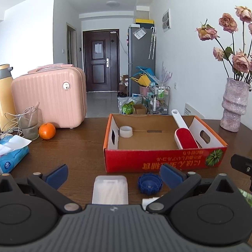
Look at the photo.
[request] Which of these is closer to the viewer: the blue cap at 149,183 or the worktop at 76,143?
[A] the blue cap
[B] the worktop
[reply] [A] the blue cap
[request] Estimate, in the real 3D scene, the distance from the worktop at 76,143 to the cardboard box at 164,159.
[A] 168 millimetres
[B] 287 millimetres
[reply] [B] 287 millimetres
[request] Which of the two, the spot at pixel 207,61 or the cardboard box at 164,159, is further from the camera?
[A] the cardboard box at 164,159
[B] the spot at pixel 207,61
[reply] [B] the spot at pixel 207,61
[request] From the camera's point of view, is the lint brush at 186,138 or the spot at pixel 89,106 farther away?
[A] the spot at pixel 89,106
[B] the lint brush at 186,138
[reply] [A] the spot at pixel 89,106
[request] Please determine how far apart the blue cap at 149,183 and the lint brush at 186,138 are.
[A] 191 millimetres
[B] 309 millimetres
[C] 118 millimetres
[reply] [A] 191 millimetres
